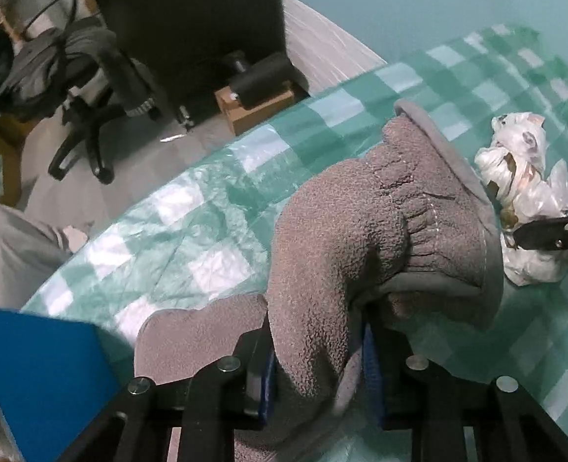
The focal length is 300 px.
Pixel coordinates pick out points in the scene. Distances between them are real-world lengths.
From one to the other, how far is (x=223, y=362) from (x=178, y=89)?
103.3 centimetres

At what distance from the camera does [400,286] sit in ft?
0.321

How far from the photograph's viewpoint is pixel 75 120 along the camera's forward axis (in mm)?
996

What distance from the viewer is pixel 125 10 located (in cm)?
53.2

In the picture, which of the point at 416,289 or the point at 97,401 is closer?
the point at 416,289

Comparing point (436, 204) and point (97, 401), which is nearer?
point (436, 204)

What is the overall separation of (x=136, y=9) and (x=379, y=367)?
0.872 meters

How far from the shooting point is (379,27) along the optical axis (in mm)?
534

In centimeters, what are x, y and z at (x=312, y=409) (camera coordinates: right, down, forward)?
(0.8, 5.9, 8.7)

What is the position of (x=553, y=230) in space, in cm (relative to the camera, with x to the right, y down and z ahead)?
(14.6, 0.0, 11.6)

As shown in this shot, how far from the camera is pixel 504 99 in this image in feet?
0.703

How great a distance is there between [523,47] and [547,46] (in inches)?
2.15

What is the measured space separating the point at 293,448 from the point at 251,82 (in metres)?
0.999

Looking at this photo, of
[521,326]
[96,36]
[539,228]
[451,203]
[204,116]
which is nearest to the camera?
[451,203]

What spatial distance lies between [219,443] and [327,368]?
0.157ft

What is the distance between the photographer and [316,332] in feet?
0.291

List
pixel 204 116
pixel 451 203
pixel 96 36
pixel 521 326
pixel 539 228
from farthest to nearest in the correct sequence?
pixel 204 116 → pixel 96 36 → pixel 521 326 → pixel 539 228 → pixel 451 203

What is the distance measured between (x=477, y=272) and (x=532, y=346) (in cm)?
14.4

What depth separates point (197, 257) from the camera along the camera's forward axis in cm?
19.8

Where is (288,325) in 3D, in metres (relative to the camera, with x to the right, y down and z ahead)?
(0.001, 0.029, 0.088)

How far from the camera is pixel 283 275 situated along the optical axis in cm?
9.3

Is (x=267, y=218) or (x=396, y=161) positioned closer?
(x=396, y=161)

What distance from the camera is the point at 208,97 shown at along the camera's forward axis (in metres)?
1.039
